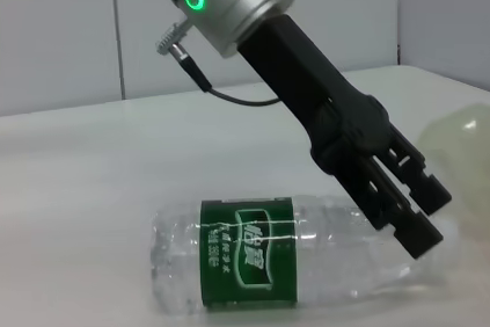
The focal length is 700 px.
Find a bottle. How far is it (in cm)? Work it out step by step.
Pixel: (304, 251)
Opposite edges: (301, 196), (308, 305)
Size in pixels = sqrt((308 - 301)^2 + (305 - 196)^2) = 109 px
Physical size ≈ 6.2 cm
Distance = focal length * physical size / size in pixels = 700 * 6.2 / 109 = 39.8 cm
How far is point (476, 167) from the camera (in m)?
0.564
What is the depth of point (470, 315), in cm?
39.3
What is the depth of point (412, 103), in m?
0.827
